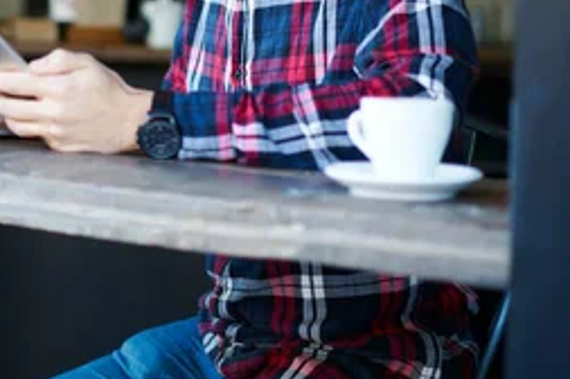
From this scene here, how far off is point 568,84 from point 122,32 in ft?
11.0

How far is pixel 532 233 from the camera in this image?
1.30 meters

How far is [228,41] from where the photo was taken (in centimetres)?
215

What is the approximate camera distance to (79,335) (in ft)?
11.4

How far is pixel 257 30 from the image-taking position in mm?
2091

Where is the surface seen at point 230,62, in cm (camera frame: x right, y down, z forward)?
(-7, -15, 214)

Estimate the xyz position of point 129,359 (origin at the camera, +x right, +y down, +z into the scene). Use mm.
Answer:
(-186, 203, 2114)

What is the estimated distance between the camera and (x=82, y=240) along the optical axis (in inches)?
136

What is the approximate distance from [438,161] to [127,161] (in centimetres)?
37

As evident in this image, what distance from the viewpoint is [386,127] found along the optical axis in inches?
58.4

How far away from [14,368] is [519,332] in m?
2.32

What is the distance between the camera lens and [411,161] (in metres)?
1.48

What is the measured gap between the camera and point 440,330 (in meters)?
1.93

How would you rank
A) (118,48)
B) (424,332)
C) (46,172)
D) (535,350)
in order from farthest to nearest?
(118,48) > (424,332) > (46,172) > (535,350)

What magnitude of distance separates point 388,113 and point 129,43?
122 inches

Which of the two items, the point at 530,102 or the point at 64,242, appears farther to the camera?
the point at 64,242

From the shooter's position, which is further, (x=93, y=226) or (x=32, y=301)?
(x=32, y=301)

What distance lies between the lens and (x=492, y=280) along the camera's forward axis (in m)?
1.30

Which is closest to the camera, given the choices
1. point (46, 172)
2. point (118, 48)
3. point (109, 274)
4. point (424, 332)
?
point (46, 172)

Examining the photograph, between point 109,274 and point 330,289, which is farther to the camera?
point 109,274

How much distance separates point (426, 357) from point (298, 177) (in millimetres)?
332

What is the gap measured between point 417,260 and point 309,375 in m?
0.59

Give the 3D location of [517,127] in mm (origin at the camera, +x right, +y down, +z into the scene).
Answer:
(171, -46, 1327)
